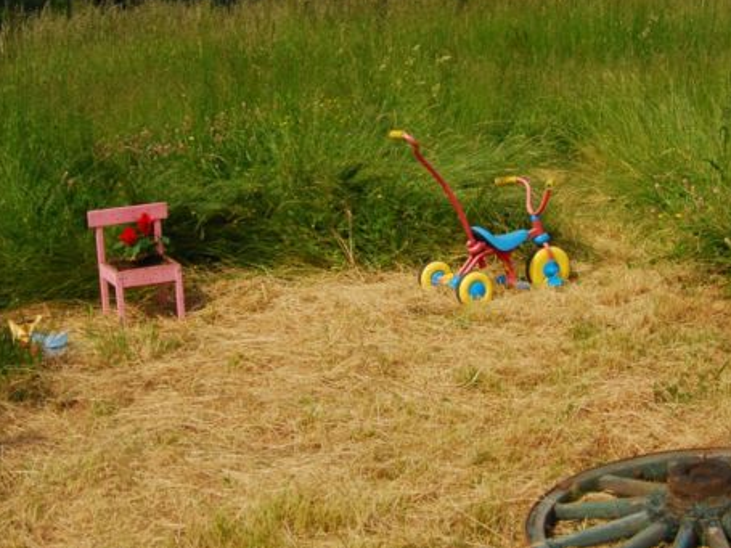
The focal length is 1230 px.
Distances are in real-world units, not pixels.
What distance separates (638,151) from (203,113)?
7.78 feet

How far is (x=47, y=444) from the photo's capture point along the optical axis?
4107 mm

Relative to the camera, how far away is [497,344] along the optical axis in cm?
484

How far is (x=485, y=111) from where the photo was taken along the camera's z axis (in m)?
7.63

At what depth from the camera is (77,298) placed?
564cm

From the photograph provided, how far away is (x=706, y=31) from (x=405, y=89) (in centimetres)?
302

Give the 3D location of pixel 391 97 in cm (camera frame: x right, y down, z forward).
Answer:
(15, -103, 716)

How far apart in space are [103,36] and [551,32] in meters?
3.29

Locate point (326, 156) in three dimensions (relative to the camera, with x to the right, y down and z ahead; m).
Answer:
(-0.19, -0.59, 6.22)

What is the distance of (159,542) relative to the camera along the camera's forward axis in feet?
11.0

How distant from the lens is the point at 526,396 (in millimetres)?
4300

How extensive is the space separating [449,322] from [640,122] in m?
2.43

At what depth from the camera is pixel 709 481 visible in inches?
125

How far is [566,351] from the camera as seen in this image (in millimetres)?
4722

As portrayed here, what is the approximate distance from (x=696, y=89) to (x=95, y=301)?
3.58 m

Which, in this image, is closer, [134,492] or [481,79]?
[134,492]

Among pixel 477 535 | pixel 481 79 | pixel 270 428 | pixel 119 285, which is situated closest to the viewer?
pixel 477 535

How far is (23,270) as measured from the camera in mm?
5540

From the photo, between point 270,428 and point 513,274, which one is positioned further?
point 513,274

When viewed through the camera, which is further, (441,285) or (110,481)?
(441,285)

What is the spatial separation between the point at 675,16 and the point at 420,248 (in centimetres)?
435

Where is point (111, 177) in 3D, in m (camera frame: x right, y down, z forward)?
(-1.23, -0.47, 6.03)

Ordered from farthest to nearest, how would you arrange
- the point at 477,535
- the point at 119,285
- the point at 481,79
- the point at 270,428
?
the point at 481,79, the point at 119,285, the point at 270,428, the point at 477,535
